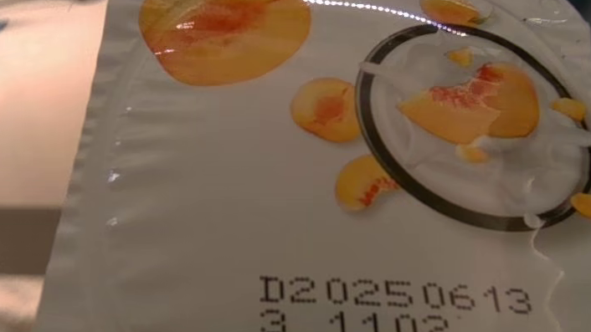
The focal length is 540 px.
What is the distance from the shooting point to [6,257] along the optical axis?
511 mm

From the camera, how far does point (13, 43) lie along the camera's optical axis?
2.659 feet

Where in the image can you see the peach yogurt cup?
(360, 219)

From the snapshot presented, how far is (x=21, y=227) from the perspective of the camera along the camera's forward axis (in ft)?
1.583

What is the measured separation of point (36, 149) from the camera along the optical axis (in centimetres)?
54.6

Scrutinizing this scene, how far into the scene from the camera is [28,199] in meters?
0.476

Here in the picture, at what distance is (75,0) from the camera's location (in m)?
0.973

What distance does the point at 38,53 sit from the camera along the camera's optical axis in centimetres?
76.9

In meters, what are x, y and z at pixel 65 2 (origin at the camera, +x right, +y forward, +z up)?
(-0.415, 0.968, 0.295)

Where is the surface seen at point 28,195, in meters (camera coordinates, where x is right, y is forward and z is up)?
(-0.243, 0.481, -0.026)

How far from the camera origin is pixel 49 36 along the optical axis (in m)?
0.828
